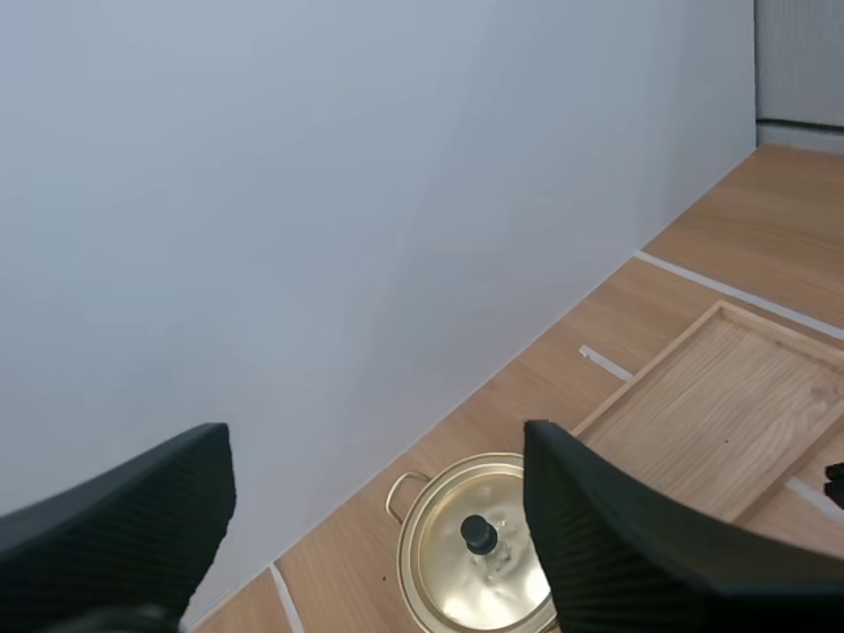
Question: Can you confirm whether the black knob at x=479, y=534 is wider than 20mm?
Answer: Yes

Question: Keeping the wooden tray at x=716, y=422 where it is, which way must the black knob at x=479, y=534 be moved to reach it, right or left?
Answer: Right

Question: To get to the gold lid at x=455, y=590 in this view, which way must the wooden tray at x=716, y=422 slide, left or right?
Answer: Left

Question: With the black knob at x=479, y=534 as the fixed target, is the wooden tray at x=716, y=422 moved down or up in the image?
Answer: Down

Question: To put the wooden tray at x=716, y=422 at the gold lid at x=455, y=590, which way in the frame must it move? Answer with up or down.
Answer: Down

